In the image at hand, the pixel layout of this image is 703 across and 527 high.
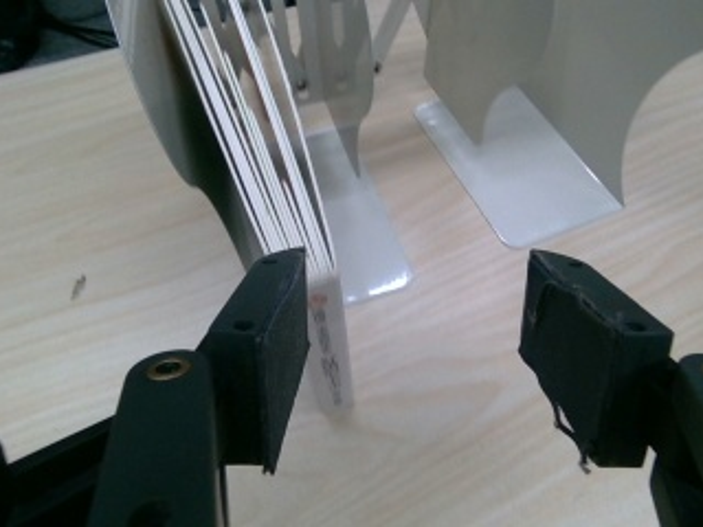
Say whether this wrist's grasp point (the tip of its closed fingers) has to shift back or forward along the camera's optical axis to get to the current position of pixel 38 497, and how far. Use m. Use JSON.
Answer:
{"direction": "back", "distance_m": 0.049}

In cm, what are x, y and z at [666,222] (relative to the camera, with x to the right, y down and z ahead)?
(19.7, -2.5, 28.5)

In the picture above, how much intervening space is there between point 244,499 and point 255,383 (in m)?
0.17

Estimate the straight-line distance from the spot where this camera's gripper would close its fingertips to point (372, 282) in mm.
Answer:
159

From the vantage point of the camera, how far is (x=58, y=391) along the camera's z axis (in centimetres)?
24.6

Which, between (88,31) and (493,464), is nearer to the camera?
(493,464)

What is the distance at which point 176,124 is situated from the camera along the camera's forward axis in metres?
0.15

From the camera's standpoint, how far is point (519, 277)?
269 mm

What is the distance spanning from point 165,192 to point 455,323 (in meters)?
0.20

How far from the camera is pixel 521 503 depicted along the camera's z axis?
0.21 meters

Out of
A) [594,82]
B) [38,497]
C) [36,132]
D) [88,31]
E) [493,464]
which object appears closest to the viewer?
[38,497]

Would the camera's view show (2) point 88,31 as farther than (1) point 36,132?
Yes

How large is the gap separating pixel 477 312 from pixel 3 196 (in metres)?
0.31

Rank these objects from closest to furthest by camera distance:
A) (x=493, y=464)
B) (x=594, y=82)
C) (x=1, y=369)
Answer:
(x=493, y=464) → (x=1, y=369) → (x=594, y=82)

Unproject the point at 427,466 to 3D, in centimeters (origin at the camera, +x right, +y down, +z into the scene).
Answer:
(3.5, 9.4, 21.9)

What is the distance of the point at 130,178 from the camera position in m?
0.32

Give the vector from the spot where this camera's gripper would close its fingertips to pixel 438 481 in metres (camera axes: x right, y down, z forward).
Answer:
(0.024, 0.092, 0.102)

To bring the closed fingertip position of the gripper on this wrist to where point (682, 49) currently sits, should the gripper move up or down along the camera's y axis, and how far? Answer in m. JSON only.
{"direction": "up", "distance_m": 0.112}

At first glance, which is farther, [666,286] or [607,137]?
[607,137]

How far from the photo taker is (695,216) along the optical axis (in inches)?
11.31

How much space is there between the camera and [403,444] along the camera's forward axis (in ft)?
0.74

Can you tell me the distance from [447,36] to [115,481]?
0.30 metres

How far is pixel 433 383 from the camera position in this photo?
0.785 feet

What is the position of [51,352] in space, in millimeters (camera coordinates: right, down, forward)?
(-157, 47, 257)

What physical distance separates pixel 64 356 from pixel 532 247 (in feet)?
0.87

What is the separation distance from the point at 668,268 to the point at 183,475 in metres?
0.30

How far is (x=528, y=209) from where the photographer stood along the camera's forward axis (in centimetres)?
29.4
